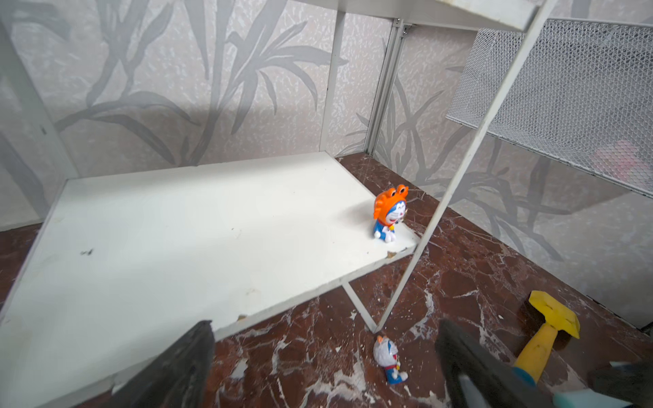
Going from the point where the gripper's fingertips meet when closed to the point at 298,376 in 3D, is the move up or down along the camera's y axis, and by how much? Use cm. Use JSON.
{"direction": "down", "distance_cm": 13.8}

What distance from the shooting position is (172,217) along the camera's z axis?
204mm

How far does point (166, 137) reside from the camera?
1.512 ft

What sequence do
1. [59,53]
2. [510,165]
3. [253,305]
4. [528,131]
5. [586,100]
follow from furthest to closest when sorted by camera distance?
[510,165], [528,131], [586,100], [59,53], [253,305]

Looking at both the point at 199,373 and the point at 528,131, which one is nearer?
the point at 199,373

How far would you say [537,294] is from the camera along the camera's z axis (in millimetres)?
397

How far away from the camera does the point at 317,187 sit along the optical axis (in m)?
0.273

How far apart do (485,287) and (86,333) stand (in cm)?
51.0

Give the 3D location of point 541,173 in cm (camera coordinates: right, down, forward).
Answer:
(46.9, -6.0, 49.7)

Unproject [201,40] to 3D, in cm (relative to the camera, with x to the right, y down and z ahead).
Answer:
(-22.7, -27.9, 42.0)

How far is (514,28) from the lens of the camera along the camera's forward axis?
12.6 centimetres

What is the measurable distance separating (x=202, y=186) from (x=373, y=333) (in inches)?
11.06

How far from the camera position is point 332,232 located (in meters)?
0.219

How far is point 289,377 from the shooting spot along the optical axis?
265 millimetres

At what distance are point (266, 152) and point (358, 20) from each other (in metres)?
0.394

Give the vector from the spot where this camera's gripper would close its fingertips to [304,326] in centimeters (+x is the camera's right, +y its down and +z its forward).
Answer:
(-2.8, 10.7, 21.8)

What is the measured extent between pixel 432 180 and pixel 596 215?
0.333 metres

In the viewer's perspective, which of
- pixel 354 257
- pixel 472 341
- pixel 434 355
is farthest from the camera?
pixel 434 355

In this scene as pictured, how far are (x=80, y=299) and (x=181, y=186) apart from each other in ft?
0.395

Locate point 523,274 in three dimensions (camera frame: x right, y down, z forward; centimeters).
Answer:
(38.8, 13.0, 44.8)

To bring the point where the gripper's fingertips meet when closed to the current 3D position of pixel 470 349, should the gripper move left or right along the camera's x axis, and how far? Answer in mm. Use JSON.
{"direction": "right", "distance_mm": 48}

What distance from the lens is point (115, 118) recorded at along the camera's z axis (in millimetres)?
402

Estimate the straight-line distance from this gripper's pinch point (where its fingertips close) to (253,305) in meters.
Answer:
0.077

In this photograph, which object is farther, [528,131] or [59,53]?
[528,131]

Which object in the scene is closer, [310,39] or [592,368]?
[592,368]

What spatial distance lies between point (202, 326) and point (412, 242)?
19.0 centimetres

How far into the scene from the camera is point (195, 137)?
494 millimetres
